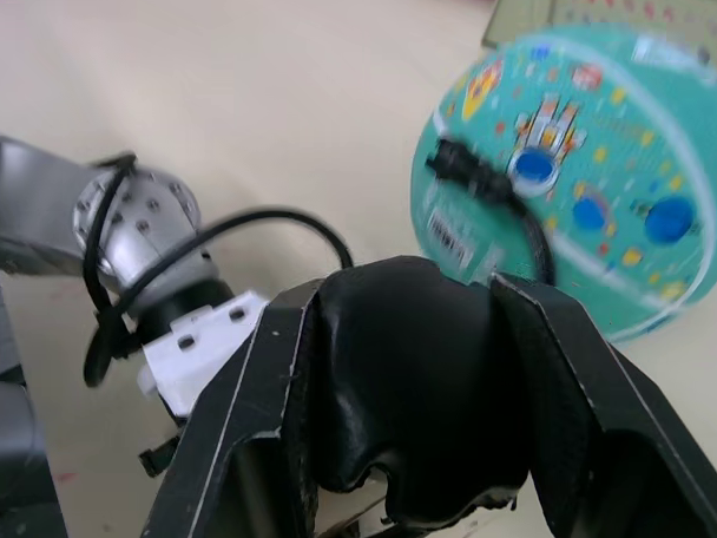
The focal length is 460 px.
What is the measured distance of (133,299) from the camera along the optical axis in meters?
0.195

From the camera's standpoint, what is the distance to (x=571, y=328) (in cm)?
6.8

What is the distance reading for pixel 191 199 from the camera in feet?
0.790

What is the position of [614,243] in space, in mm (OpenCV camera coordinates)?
(110, -11, 195)

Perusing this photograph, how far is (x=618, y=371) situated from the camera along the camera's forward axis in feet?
0.203

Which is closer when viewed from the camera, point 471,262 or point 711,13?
point 471,262

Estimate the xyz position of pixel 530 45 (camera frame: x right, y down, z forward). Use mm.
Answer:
(82, -107, 217)

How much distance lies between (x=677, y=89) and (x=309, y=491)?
22.0cm

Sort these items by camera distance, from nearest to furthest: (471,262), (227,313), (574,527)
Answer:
(574,527) → (227,313) → (471,262)

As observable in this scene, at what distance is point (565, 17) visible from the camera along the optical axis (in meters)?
0.450

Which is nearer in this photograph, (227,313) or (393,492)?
(393,492)

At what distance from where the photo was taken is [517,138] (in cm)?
19.8

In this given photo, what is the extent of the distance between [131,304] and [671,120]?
0.242 m

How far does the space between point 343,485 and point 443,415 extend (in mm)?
18

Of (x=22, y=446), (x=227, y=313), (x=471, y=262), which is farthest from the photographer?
(x=22, y=446)

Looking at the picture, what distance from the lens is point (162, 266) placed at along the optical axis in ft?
0.628

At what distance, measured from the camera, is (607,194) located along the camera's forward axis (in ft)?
0.623

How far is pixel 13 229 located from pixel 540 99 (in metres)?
0.247

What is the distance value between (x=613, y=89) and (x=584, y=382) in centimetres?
17.9

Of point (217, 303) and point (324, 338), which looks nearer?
point (324, 338)

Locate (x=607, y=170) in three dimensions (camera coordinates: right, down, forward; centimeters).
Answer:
(10.4, -4.1, 18.9)

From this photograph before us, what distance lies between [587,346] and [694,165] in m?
0.169

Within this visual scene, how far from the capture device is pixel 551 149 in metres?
0.193
